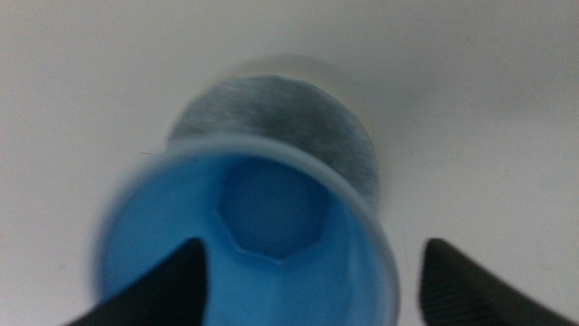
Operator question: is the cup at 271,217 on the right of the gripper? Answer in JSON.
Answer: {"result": false}
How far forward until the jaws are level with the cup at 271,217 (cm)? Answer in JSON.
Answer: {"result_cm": 4.9}
